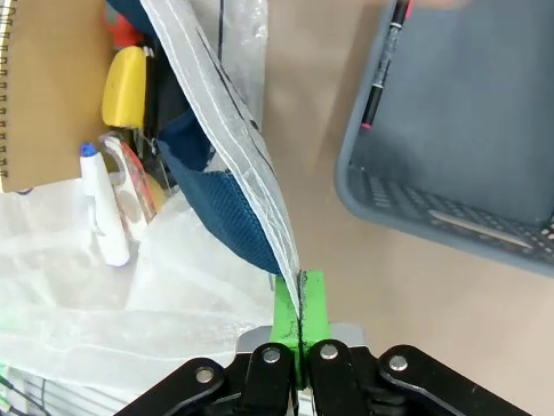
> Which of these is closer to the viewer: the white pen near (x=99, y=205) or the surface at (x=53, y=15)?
the surface at (x=53, y=15)
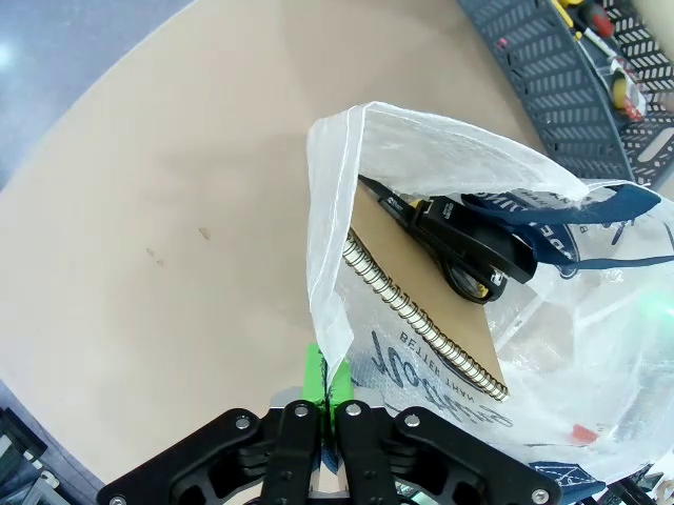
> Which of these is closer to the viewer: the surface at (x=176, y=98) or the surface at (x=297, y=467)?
the surface at (x=297, y=467)
